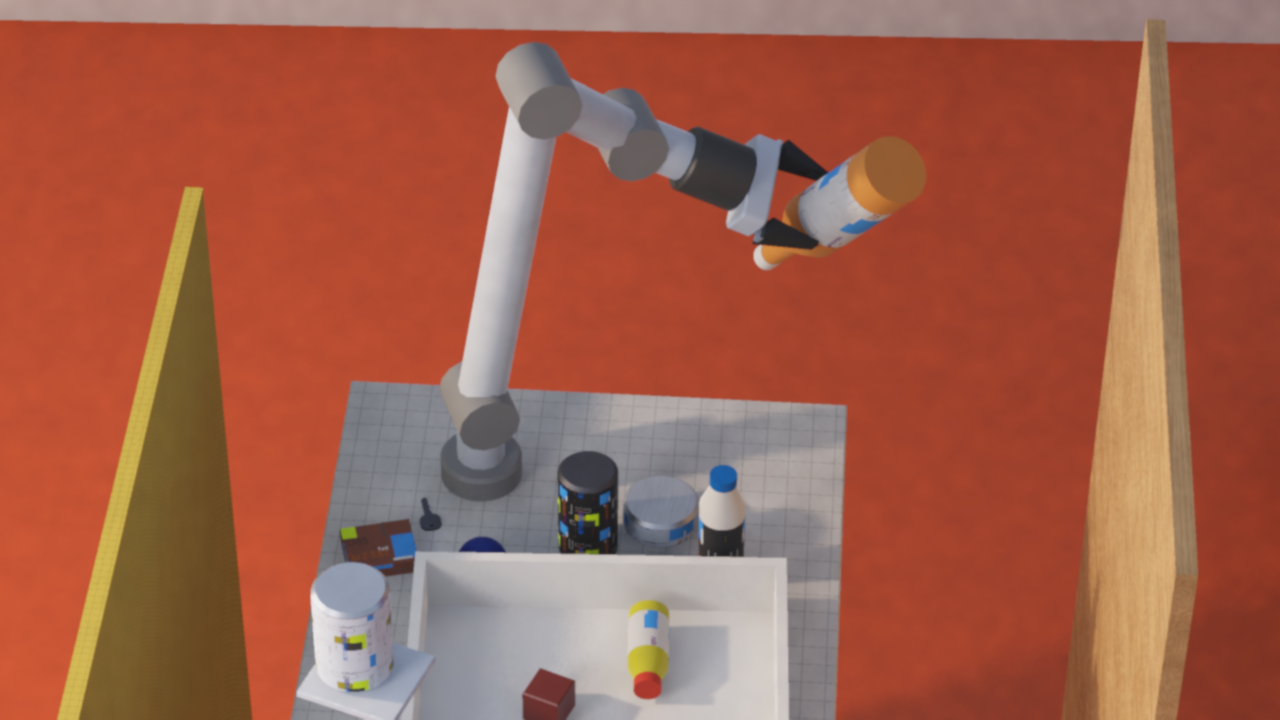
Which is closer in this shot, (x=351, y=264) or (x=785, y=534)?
(x=785, y=534)

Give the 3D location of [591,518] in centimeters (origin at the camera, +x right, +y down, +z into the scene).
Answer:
(-5.3, 17.2, 412.5)

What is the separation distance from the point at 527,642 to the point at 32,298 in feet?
6.731

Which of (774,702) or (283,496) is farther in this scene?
(283,496)

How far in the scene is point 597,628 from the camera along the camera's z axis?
4.109 m

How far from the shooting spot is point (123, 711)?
12.769 feet

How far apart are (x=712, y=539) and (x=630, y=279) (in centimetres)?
188.5

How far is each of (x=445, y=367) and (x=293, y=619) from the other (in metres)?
0.568

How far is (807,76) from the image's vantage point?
250.02 inches

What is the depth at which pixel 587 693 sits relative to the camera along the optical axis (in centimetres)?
403.9

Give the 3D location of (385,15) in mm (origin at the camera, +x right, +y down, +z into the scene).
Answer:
(-431, -583, 6426)

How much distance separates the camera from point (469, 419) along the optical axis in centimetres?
416.8

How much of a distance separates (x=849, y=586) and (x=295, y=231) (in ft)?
3.790

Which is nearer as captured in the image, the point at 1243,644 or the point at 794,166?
the point at 794,166

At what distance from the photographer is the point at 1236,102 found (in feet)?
20.691

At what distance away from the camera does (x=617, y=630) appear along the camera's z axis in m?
4.107

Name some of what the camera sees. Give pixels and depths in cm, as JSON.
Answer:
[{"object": "key", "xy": [429, 518], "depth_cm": 423.1}]

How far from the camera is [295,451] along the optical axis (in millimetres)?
5678
